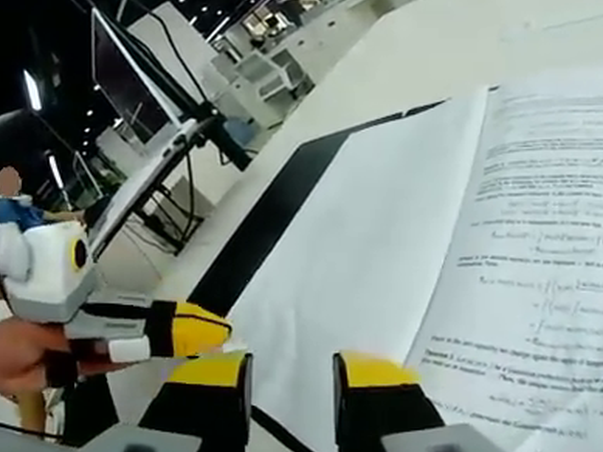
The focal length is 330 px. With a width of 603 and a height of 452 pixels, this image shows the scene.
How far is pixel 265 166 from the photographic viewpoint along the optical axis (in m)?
0.516

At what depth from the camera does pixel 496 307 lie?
126 millimetres

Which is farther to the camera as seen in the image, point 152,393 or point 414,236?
point 152,393

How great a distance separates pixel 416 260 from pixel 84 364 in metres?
0.257

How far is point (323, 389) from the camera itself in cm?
16.0

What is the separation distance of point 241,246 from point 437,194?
23.1cm

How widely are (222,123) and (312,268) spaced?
458mm

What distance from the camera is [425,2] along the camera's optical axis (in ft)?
2.285

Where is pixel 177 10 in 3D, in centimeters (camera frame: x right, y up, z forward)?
(-183.5, 325.6, 389.8)

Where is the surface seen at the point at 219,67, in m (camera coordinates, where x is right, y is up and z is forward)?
(-0.938, 1.840, 3.399)

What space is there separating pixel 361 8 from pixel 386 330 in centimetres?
279.4

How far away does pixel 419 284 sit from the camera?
0.552 feet

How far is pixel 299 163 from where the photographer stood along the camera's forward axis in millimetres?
423

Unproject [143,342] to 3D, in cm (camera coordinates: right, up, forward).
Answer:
(-11.1, -8.5, 20.4)

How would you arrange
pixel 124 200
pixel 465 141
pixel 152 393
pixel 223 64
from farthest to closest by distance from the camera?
pixel 223 64, pixel 124 200, pixel 152 393, pixel 465 141

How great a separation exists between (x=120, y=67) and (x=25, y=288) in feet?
1.304

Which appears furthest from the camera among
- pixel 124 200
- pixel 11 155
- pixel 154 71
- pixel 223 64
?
pixel 223 64

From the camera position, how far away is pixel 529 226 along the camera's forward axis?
0.139 meters

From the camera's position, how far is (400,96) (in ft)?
1.207

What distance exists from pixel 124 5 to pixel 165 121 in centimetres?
431.5

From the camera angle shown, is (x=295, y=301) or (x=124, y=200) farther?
(x=124, y=200)

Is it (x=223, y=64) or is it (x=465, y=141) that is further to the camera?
(x=223, y=64)

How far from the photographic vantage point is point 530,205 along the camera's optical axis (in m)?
0.145
